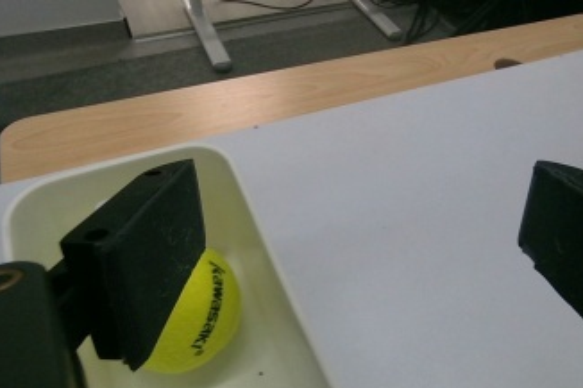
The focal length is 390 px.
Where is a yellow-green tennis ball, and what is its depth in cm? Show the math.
Pixel: (204, 317)
Edge pixels: (177, 372), (230, 268)
Apparent span = √((230 − 177)² + (372 − 268)²) = 117 px
True span ≈ 5.7 cm
Distance = focal length × true span / apparent span = 390 × 5.7 / 117 = 19.0 cm
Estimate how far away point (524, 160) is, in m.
0.362
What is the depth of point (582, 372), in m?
0.246
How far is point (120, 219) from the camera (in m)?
0.071
